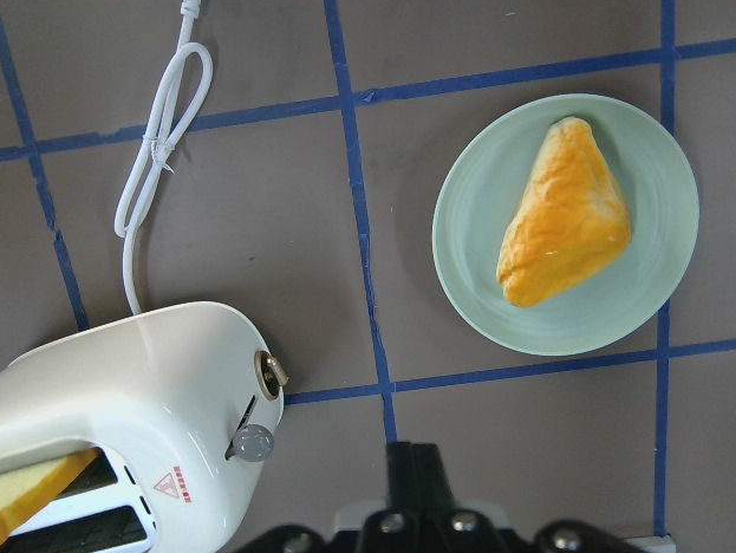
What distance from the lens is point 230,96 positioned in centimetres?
41.0

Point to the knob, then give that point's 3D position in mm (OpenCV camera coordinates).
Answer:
(253,442), at (-69, 100, 330)

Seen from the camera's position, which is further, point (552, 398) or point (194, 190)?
point (552, 398)

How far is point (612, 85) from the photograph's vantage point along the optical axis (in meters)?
0.402

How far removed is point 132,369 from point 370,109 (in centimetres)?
24.5

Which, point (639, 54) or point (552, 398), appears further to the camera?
point (552, 398)

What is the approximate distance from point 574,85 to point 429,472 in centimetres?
35.5

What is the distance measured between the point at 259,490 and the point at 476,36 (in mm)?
429

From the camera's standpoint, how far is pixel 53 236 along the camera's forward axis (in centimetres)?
44.2

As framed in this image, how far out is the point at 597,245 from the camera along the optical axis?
38.8 cm

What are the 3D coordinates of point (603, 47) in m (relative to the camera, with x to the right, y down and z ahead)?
(0.171, -0.167, 0.395)

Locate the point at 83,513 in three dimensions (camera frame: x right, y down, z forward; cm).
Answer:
(-17.0, 14.2, 32.8)

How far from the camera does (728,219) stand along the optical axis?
42.8cm

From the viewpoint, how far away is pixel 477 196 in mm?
421

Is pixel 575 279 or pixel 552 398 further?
pixel 552 398

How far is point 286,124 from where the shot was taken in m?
0.415

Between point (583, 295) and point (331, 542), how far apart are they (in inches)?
14.88

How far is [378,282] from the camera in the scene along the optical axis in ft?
1.474
